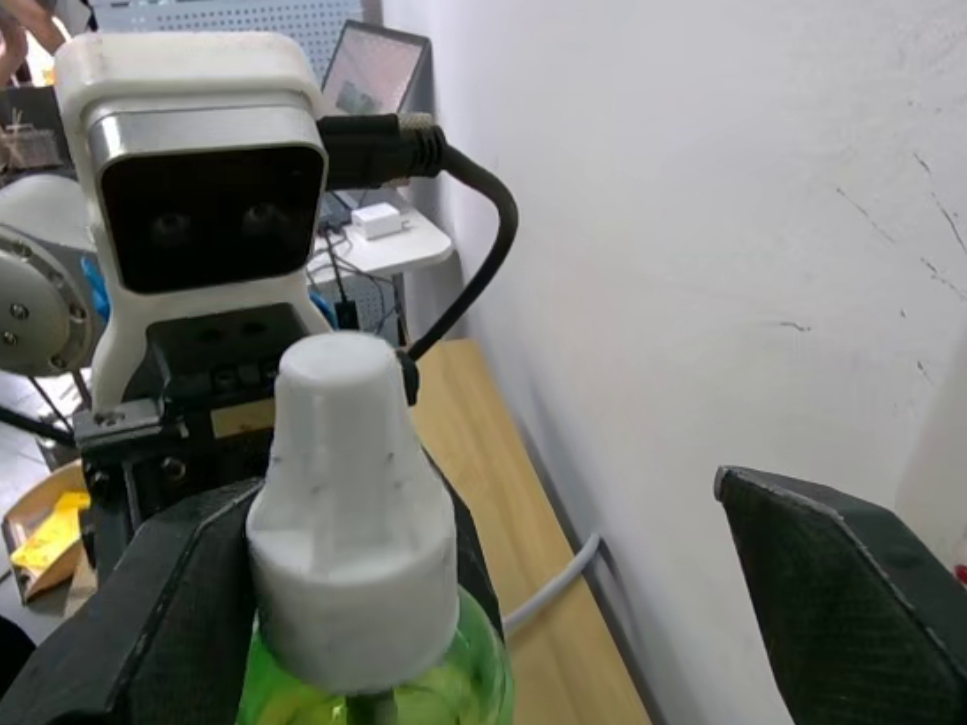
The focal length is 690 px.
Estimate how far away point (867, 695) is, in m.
0.07
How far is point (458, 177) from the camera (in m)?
0.17
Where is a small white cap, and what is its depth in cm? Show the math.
Pixel: (349, 526)
Edge pixels: (322, 334), (374, 689)
Size in the image = √((374 - 322)² + (689 - 334)²) = 359 px
Actual size ≈ 4.5 cm
Distance from the camera = focal length · actual size / size in the image = 690 · 4.5 / 359 = 8.6 cm
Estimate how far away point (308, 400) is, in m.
0.08
